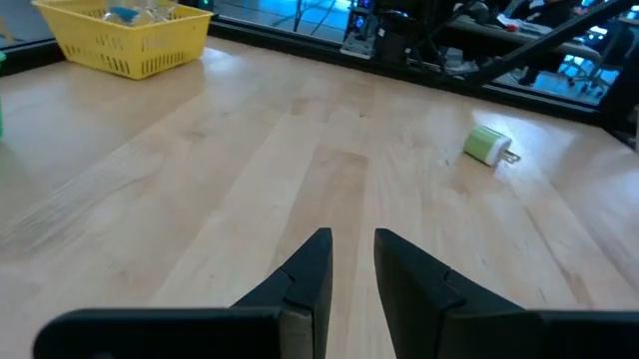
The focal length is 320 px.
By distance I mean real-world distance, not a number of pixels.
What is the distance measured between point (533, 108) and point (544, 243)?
360mm

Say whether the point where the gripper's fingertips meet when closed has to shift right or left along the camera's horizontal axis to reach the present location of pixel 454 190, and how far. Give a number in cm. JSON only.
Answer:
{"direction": "right", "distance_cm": 10.4}

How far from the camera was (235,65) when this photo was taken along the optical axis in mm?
441

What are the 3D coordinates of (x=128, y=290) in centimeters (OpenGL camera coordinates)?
(-9.1, -5.1, -15.1)

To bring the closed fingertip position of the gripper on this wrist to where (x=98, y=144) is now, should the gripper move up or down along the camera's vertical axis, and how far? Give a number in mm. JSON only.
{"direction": "up", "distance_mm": 49}

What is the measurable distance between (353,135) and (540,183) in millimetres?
190

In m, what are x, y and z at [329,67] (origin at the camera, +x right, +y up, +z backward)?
(0.013, 0.184, -0.511)

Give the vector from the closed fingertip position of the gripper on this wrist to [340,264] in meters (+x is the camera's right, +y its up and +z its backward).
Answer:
(0.001, -0.028, -0.078)

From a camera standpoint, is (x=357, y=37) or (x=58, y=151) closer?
(x=58, y=151)

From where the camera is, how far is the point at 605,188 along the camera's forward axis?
334 millimetres

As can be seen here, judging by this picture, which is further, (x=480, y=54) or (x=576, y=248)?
(x=480, y=54)

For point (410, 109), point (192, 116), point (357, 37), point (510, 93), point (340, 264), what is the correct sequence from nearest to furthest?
point (340, 264) → point (192, 116) → point (410, 109) → point (510, 93) → point (357, 37)

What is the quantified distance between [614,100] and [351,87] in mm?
406

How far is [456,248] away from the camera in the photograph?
0.712 ft

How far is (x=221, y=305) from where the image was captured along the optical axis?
0.154m

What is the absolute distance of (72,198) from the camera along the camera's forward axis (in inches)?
7.55

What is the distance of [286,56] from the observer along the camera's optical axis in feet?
1.686

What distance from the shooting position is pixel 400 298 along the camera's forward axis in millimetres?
79

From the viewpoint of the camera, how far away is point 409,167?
0.298 meters

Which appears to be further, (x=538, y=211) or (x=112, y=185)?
(x=538, y=211)

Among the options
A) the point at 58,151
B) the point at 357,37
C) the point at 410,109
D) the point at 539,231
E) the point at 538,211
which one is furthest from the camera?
the point at 357,37

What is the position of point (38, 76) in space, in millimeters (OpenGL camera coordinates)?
(-277, 105, -312)

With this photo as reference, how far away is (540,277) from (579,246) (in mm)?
65

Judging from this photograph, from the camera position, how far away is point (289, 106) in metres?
0.360

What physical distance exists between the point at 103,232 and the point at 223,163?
9.6 centimetres

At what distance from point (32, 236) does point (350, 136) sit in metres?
0.252

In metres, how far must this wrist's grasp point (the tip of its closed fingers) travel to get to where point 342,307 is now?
0.071
